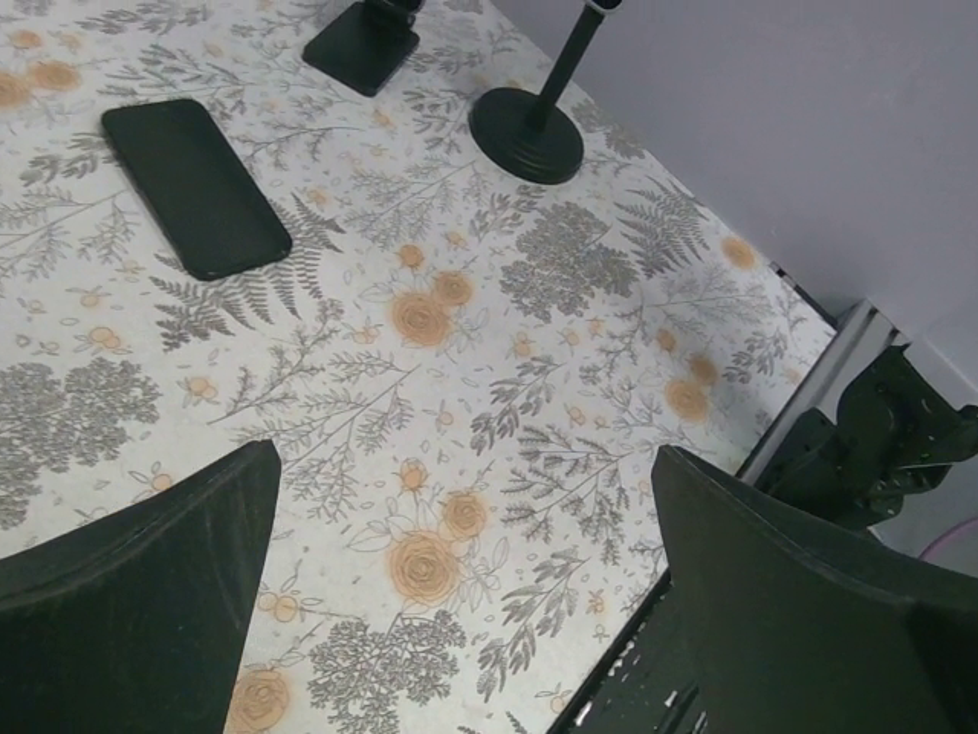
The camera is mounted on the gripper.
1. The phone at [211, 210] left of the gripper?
Yes.
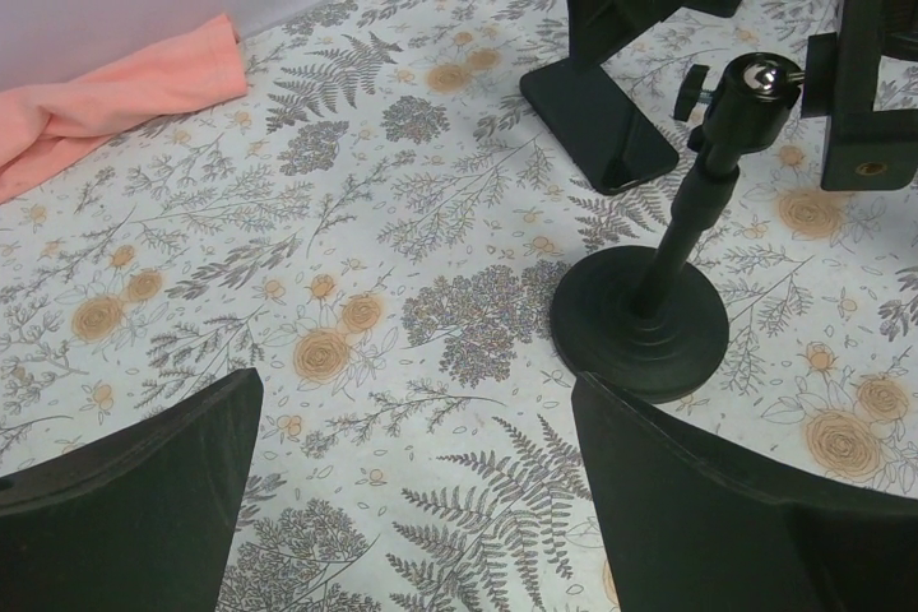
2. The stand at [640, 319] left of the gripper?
No.
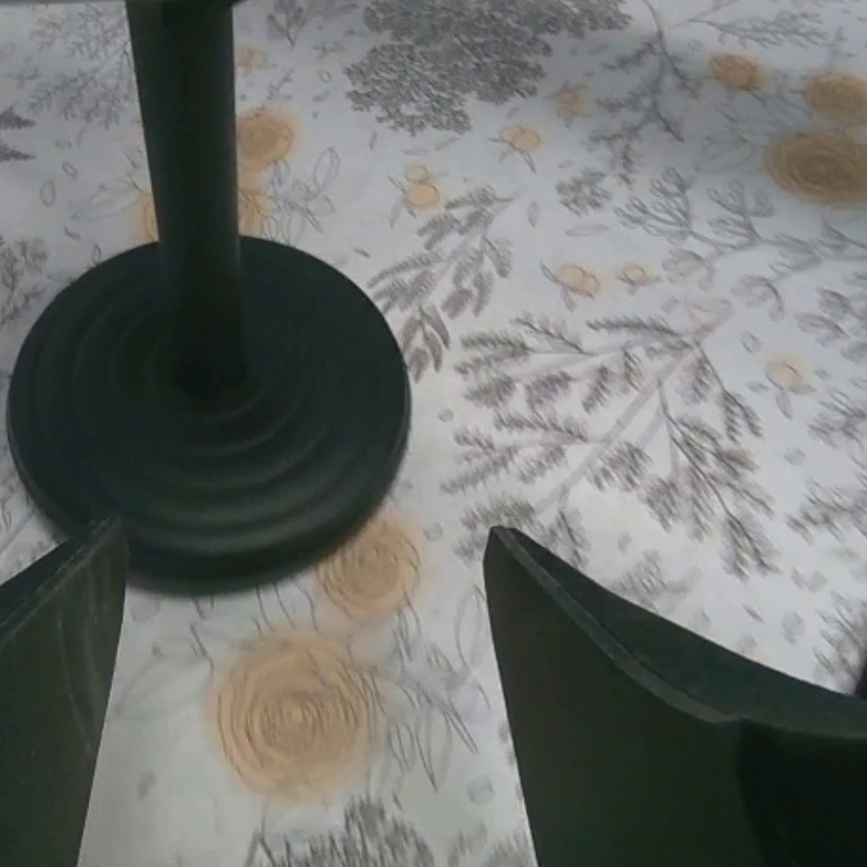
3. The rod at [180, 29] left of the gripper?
Yes.
